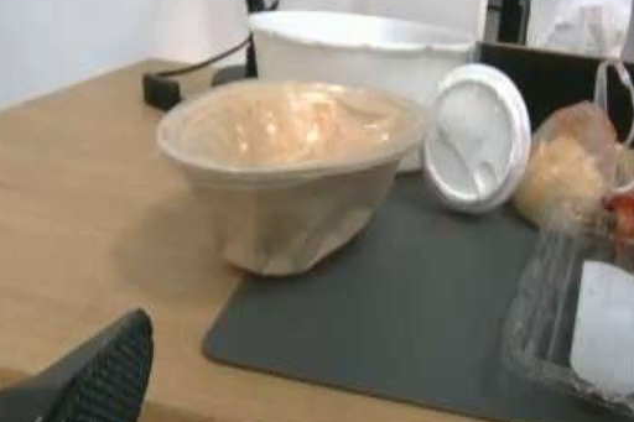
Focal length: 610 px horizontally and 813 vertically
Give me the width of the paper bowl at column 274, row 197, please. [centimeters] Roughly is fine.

11

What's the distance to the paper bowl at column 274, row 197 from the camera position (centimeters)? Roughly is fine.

31

